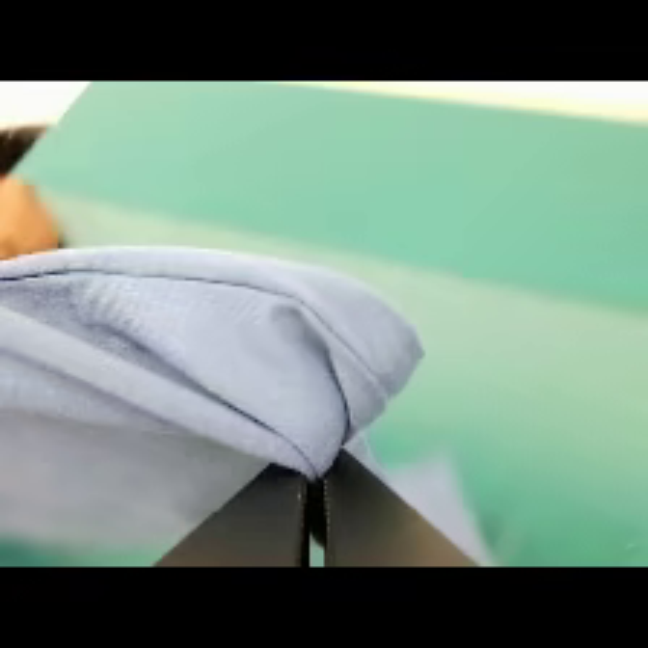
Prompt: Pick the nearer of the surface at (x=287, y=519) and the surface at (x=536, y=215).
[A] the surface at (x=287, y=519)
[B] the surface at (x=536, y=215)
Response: A

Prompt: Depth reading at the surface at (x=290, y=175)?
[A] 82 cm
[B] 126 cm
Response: A

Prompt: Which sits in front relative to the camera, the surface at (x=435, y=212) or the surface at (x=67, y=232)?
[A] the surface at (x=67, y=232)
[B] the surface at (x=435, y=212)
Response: B

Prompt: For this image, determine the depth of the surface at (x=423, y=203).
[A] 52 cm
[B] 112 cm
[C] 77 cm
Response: C

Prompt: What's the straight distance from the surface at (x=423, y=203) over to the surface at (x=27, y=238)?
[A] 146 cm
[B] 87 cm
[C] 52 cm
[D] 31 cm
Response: C

